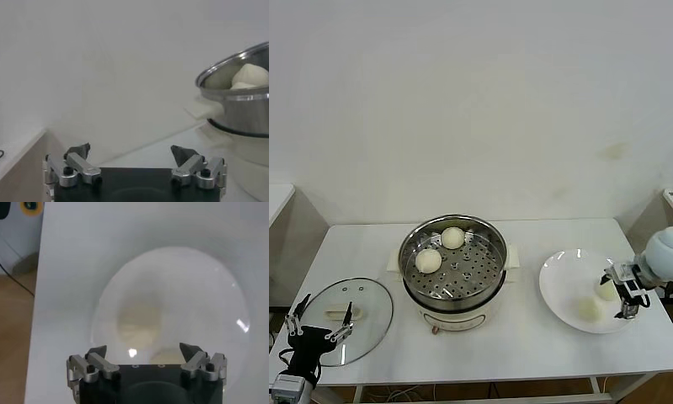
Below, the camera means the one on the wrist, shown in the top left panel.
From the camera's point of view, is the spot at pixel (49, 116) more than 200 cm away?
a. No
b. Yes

a

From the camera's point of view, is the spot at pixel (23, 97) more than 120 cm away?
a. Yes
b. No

b

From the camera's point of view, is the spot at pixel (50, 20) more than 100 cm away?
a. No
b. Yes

a

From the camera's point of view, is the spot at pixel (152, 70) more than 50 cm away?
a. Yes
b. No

a

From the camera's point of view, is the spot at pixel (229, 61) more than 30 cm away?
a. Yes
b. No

a

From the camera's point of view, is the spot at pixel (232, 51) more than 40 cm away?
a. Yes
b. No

a

